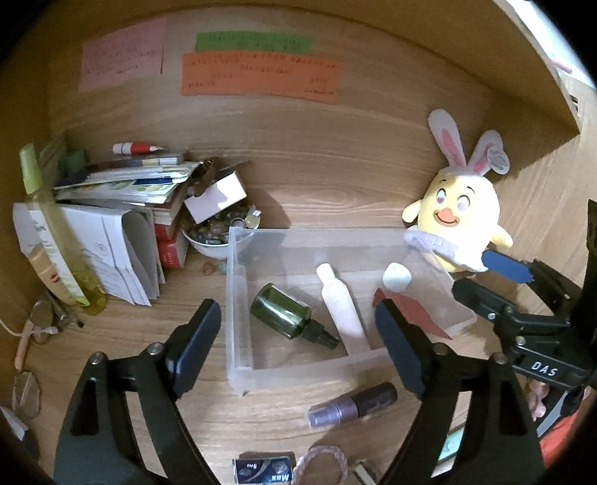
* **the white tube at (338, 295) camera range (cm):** 27
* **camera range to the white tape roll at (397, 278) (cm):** 30
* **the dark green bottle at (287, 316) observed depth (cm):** 21
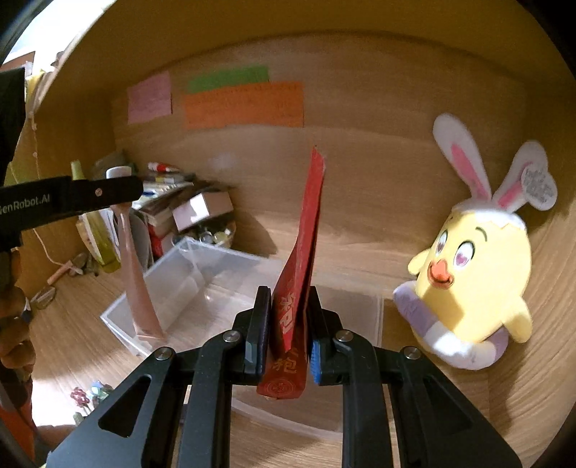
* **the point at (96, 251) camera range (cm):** 30
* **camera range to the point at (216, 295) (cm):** 30
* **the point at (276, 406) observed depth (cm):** 17
